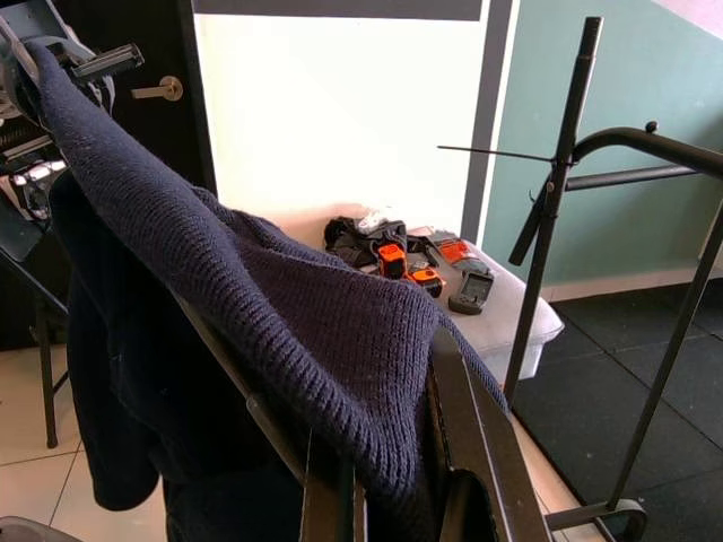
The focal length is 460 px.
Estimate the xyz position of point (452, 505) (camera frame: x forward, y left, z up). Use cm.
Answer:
(6.3, -1.3, -3.4)

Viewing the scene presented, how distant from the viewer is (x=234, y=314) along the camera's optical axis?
0.072 m

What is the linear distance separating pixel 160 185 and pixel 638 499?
4.441 ft

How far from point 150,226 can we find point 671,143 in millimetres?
477

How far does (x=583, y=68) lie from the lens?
51.8 cm

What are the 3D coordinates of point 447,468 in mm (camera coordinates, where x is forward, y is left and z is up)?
(65, -12, -29)

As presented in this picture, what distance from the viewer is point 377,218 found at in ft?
4.381

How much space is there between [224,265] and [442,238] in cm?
131.4

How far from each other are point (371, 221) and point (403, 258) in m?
0.195

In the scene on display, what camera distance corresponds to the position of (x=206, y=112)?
116.4 cm

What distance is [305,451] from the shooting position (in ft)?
0.259

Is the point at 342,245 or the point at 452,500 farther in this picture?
the point at 342,245

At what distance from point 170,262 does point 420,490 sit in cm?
5.8

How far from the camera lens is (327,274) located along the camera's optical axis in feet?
0.300

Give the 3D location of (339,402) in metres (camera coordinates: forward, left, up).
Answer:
(0.065, 0.003, -0.020)

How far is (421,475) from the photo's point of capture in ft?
0.217

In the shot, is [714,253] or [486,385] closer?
[486,385]

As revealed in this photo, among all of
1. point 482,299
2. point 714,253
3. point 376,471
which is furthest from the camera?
point 482,299

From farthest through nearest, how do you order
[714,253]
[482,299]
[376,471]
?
1. [482,299]
2. [714,253]
3. [376,471]

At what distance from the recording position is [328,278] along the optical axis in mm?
90

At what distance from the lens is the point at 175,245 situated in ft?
0.279
